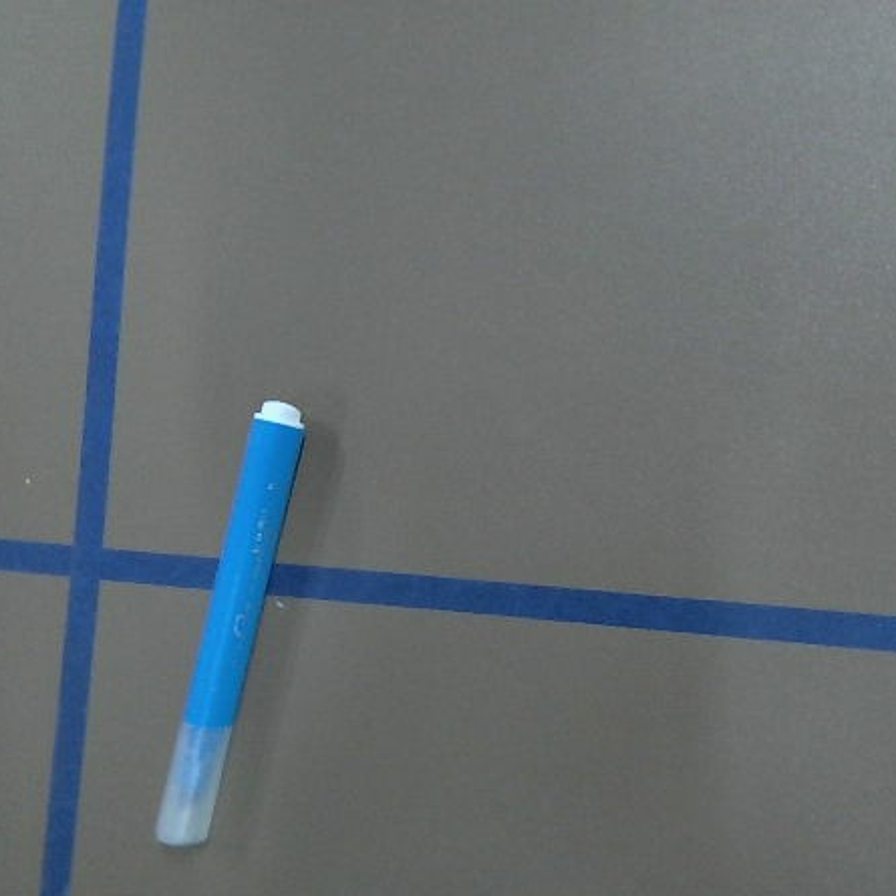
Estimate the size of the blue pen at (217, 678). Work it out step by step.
True span: about 13.4 cm
Opposite edges: (177, 844), (284, 404)
Span in pixels = sqrt((284 - 177)^2 + (844 - 404)^2) = 453 px
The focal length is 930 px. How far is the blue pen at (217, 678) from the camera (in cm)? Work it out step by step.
Distance from the camera = focal length * true span / span in pixels = 930 * 13.4 / 453 = 27.5 cm
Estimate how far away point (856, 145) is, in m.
0.269
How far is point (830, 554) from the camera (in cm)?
26.5
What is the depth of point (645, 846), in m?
0.268
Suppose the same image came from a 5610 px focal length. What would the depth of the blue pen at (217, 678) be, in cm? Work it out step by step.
Distance from the camera = focal length * true span / span in pixels = 5610 * 13.4 / 453 = 165.9 cm
